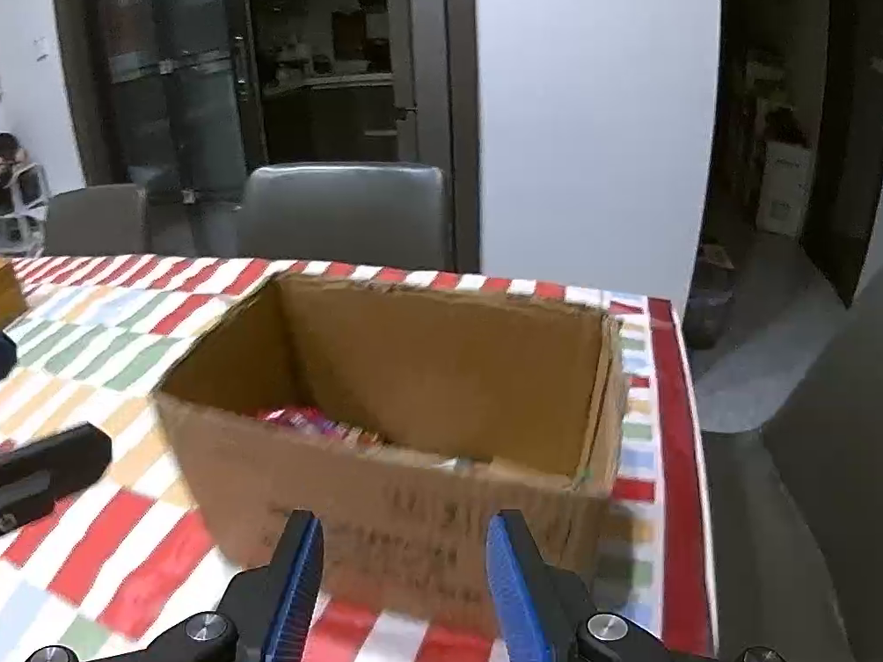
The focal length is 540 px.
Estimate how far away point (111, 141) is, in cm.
177.8
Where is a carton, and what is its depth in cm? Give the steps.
Pixel: (511, 386)
Edge pixels: (361, 603), (406, 287)
Apparent span = sqrt((406 - 361)^2 + (603 - 287)^2) = 319 px
Physical span: about 19.7 cm
Depth = focal length * physical span / apparent span = 540 * 19.7 / 319 = 33.3 cm
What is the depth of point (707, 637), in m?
0.271
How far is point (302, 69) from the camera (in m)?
3.391
